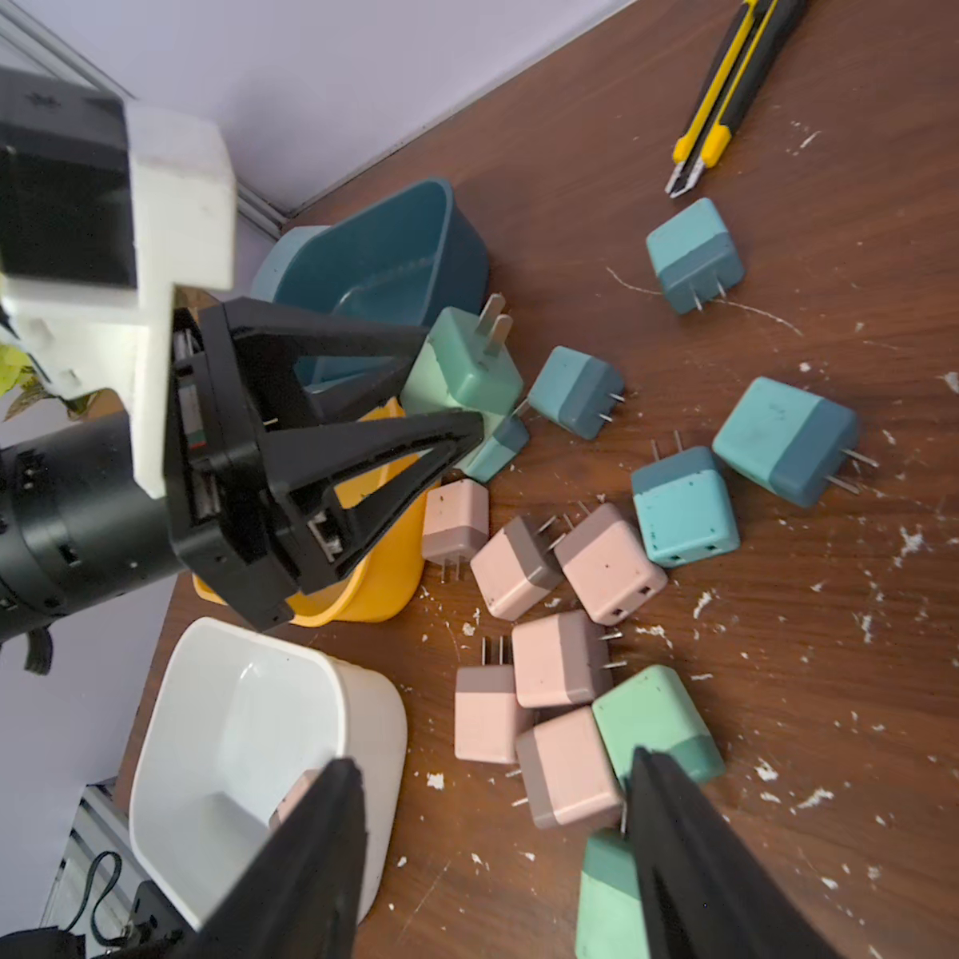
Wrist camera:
Checking alignment with the teal-blue plug located at x=578, y=387: does the arm go left or right?
A: right B: left
=> A
how far left or right do the fingers have to go to be in line with the teal plug located at x=786, y=437
A: left: 13.8 cm B: right: 13.8 cm
=> B
Is the gripper going to be short of the yellow tub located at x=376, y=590 even after moving 53 cm in the direction it points?
A: No B: Yes
=> A
Along the gripper's pointing direction, would the teal-blue plug located at x=578, y=387 lie beyond a 50 cm advance?
A: No B: Yes
=> A
Along the gripper's pointing direction, would the teal plug located at x=786, y=437 lie beyond a 30 cm advance?
A: Yes B: No
=> B
Measure the sideways offset of the yellow tub from the jaws.
A: left: 7.0 cm B: right: 7.0 cm
=> A
